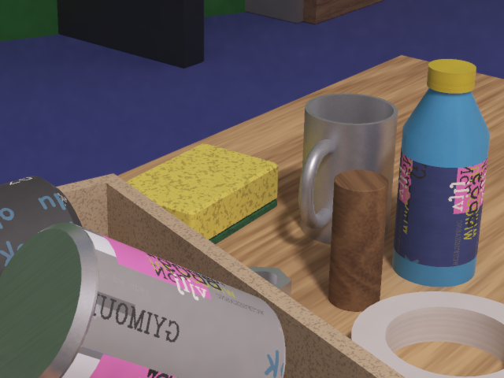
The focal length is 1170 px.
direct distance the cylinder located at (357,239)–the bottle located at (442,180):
0.070m
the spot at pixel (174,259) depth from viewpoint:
0.679m
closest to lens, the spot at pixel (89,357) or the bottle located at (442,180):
The spot at pixel (89,357)
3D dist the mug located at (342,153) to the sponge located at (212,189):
0.097m
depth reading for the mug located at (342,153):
0.799m
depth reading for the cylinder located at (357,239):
0.721m
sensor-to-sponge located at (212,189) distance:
0.825m
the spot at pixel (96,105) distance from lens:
2.867m
